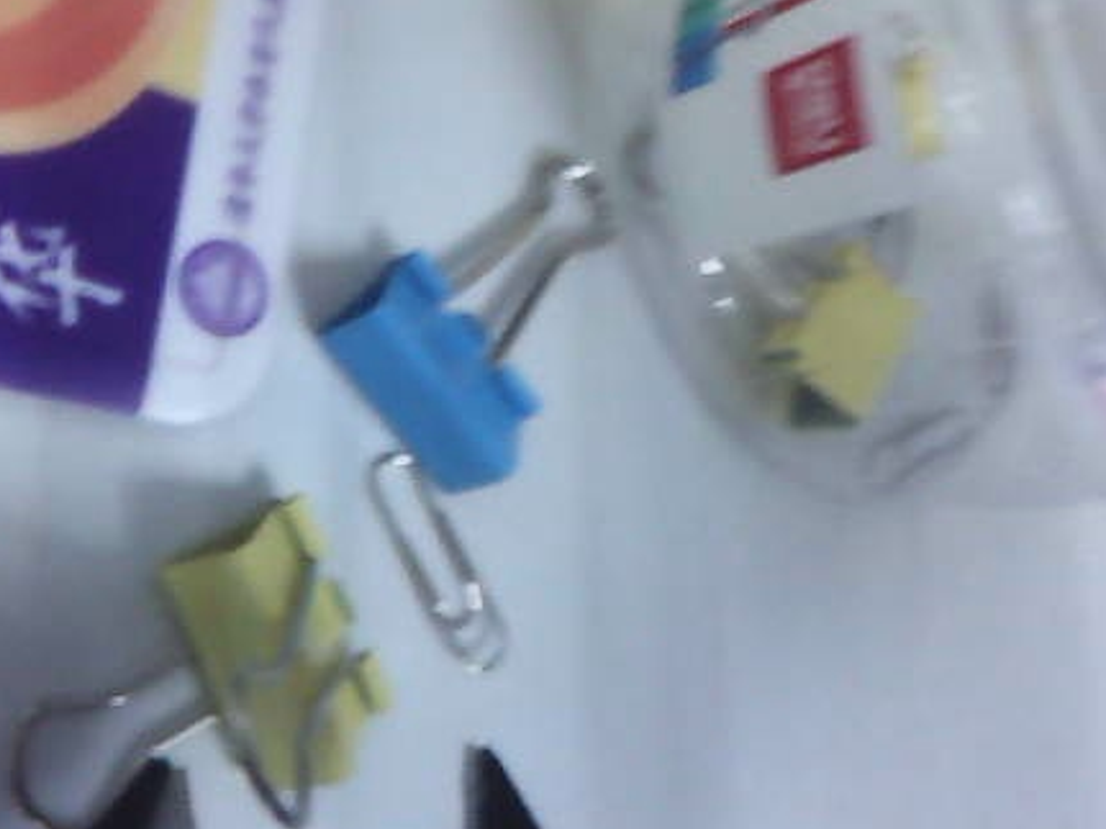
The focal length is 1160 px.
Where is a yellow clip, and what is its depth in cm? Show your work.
Position in the image: (845, 345)
Endpoints: (804, 312), (888, 384)
Apparent span = sqrt((888 - 804)^2 + (384 - 312)^2) = 111 px
Real span: about 1.4 cm
Depth = focal length * real span / apparent span = 1160 * 1.4 / 111 = 14.6 cm
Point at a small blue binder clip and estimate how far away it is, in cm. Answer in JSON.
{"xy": [429, 368], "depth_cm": 13.0}
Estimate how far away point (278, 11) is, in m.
0.135
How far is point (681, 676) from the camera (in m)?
0.157
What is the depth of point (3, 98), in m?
0.114
